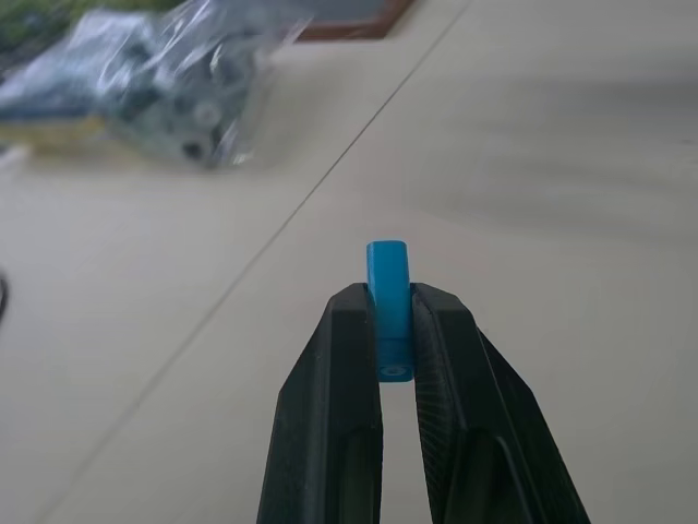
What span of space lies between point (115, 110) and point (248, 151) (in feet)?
0.344

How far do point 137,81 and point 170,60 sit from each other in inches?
1.39

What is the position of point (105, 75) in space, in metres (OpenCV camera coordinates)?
(-0.200, -0.156, 0.350)

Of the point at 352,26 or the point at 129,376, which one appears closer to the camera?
the point at 129,376

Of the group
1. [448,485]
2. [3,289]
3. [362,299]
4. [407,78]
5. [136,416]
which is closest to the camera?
[448,485]

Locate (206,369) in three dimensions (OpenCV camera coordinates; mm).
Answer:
(-73, 54, 220)

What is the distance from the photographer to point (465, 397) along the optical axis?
6.3cm

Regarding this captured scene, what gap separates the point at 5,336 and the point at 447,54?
411 millimetres

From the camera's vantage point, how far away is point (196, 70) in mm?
335

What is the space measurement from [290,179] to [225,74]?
120 millimetres

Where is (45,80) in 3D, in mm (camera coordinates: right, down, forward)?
(-265, -161, 370)

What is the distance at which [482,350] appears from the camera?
7.1cm

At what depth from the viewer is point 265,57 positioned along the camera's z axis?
40.8cm

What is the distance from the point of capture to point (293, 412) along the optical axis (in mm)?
64

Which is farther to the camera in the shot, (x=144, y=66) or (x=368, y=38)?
(x=368, y=38)

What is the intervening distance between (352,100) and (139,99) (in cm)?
17.1

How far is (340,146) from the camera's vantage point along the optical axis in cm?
32.8

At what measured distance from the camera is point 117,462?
7.75 inches

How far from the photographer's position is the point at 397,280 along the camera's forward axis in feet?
0.311

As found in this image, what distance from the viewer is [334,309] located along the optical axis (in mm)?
82

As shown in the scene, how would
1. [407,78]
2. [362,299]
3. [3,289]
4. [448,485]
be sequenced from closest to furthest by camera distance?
[448,485] → [362,299] → [3,289] → [407,78]

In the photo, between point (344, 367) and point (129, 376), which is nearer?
point (344, 367)

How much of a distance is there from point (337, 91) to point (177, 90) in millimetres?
139
